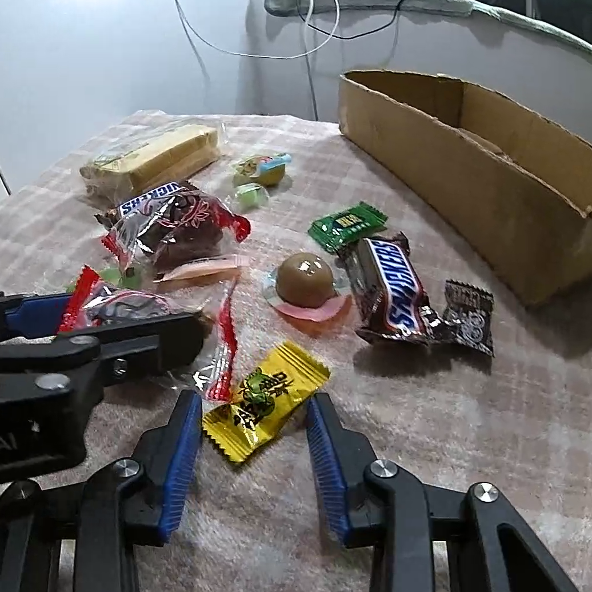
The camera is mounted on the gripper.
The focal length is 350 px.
Q1. If you covered the half of the photo that doesn't show the part of the cardboard box seen at (x=546, y=208), which half would stay visible, right or left?
A1. right

Q2. Mirror this picture across its vertical midline: is the cardboard box seen at (x=546, y=208) now right or left of centre?
A2. left

